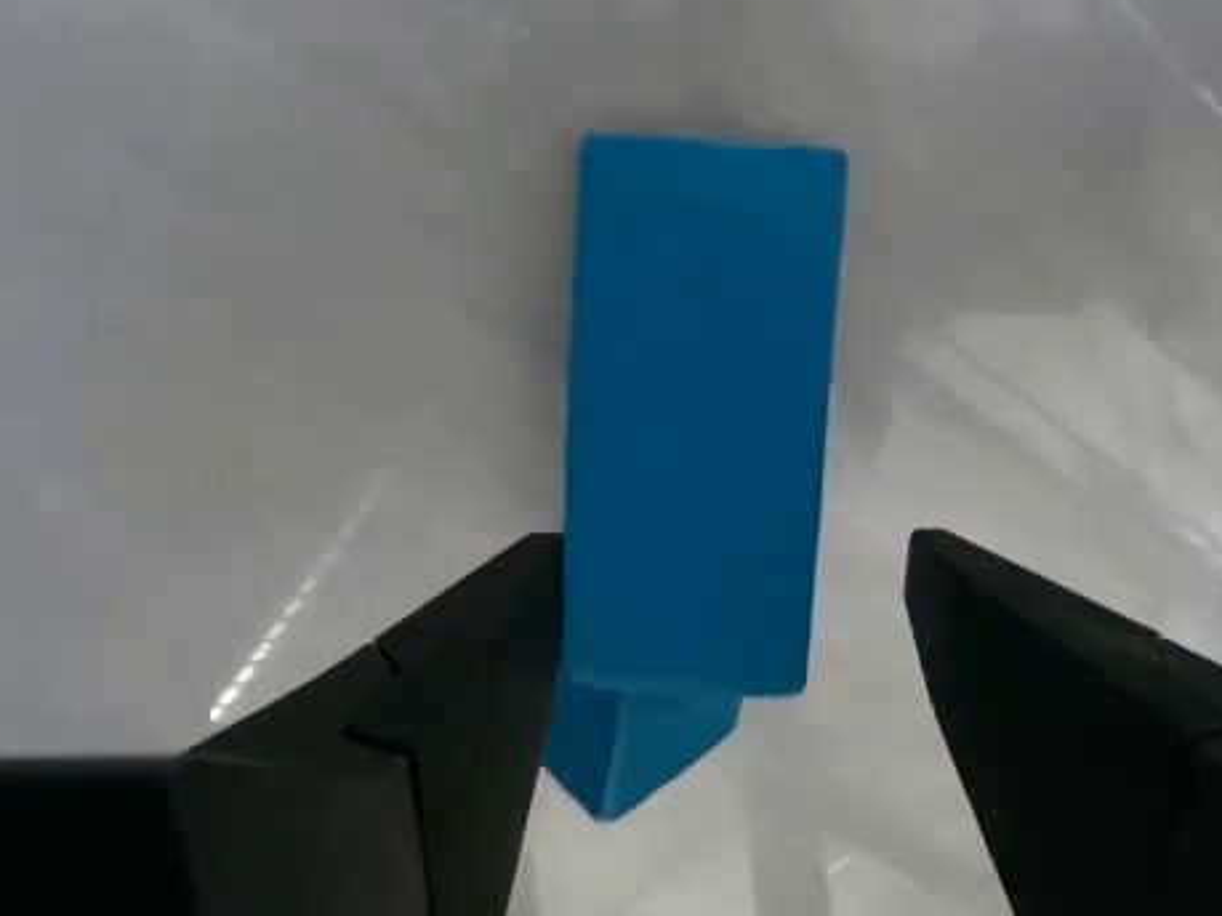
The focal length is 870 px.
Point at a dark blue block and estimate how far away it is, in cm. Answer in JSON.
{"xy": [712, 214], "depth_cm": 9.4}
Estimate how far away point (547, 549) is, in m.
0.099
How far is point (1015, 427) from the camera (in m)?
0.120
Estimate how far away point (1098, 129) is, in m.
0.099
